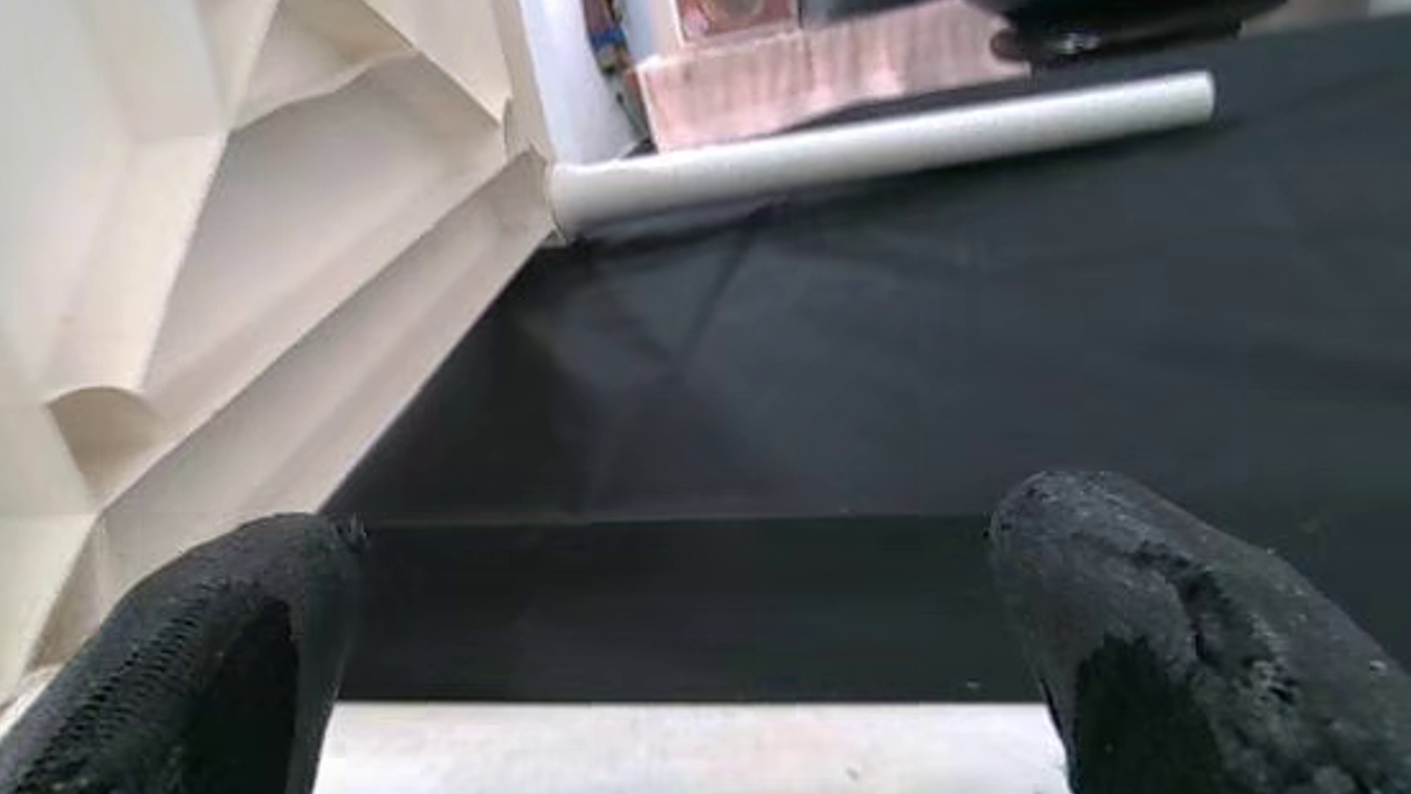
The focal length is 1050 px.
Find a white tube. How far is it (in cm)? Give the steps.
Pixel: (1089, 116)
Edges: (552, 200), (1216, 103)
Apparent span = sqrt((1216 - 552)^2 + (200 - 103)^2) = 671 px
Real span: about 35.2 cm
Distance from the camera = focal length * real span / apparent span = 1050 * 35.2 / 671 = 55.1 cm
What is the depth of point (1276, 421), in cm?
28.1
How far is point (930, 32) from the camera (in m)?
1.262
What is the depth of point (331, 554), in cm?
9.3
